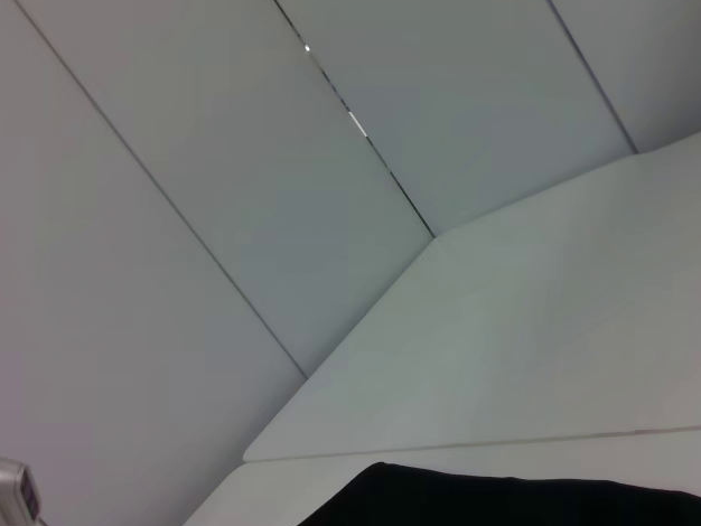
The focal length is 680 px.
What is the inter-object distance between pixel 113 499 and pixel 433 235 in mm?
700

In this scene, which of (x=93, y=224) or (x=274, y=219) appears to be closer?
(x=93, y=224)

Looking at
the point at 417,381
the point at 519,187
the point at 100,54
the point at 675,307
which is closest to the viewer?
the point at 675,307

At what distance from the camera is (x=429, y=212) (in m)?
1.230

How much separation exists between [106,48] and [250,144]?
23.8 centimetres

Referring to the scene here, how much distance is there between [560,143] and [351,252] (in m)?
0.372

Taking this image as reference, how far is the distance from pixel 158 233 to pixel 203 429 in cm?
27.5

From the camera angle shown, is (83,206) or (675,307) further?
(83,206)

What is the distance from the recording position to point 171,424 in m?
0.903

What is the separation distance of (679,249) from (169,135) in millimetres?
673

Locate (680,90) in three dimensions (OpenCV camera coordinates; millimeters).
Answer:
(429, -225, 890)

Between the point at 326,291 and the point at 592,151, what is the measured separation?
0.457 metres

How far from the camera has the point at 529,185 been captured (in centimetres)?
109.6

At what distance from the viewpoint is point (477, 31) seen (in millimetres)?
978

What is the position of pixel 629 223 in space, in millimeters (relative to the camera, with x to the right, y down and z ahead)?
(320, -46, 782)

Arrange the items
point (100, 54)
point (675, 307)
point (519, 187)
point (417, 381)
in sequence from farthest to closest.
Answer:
1. point (519, 187)
2. point (100, 54)
3. point (417, 381)
4. point (675, 307)

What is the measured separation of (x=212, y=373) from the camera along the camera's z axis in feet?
3.118

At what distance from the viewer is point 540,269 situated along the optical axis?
82.8 cm

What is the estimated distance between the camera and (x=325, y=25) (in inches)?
43.35

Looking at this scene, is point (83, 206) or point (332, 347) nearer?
point (83, 206)

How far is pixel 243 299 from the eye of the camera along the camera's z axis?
1.002m

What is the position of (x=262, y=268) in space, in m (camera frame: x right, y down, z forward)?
(-0.133, 0.008, 1.029)

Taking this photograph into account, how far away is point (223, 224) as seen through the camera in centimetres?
100.1
